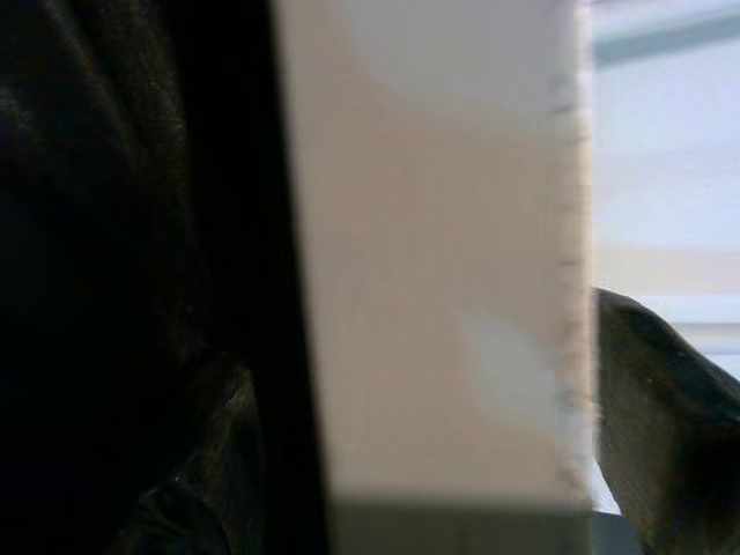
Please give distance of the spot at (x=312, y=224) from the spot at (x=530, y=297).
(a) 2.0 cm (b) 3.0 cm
b
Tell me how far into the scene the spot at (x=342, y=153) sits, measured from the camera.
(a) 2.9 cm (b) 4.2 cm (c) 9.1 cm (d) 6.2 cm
d
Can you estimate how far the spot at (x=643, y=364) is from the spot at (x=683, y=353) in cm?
0.5 cm
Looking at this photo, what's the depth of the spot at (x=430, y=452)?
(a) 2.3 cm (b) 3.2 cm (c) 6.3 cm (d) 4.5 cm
c
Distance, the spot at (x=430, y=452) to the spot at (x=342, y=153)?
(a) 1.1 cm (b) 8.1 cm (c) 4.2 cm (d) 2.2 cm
c
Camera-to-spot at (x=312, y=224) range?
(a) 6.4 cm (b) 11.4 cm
a
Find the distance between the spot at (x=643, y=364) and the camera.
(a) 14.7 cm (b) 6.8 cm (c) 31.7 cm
b
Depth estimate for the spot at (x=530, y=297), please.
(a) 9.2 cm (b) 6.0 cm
b
